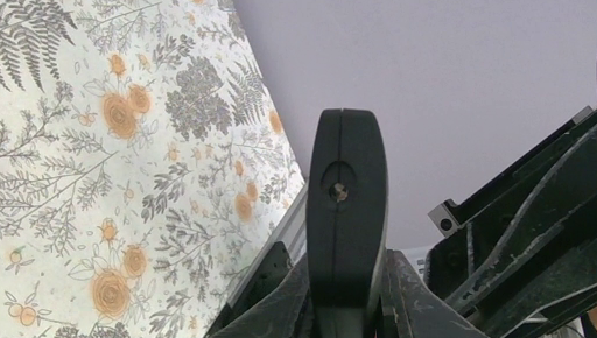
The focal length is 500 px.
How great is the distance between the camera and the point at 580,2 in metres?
0.700

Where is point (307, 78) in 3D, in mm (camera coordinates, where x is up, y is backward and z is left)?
(151, -861, -18)

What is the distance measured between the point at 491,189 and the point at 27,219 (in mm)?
331

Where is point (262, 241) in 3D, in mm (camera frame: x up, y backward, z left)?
(-102, -707, 47)

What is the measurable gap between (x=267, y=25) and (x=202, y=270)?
451 millimetres

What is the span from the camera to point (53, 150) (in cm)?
43.1

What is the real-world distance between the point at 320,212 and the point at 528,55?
77.5 centimetres

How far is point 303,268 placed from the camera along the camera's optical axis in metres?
0.121

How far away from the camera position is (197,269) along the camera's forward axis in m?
0.556

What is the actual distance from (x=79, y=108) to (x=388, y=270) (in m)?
0.418

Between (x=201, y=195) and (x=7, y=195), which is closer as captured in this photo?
(x=7, y=195)

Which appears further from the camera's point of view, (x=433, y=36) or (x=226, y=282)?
(x=433, y=36)

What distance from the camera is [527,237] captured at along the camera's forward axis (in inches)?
7.02

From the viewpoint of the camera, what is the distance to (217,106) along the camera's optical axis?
0.690 meters

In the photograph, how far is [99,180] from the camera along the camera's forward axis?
0.467 m

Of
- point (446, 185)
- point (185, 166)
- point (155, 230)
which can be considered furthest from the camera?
point (446, 185)

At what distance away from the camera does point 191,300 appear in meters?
0.534
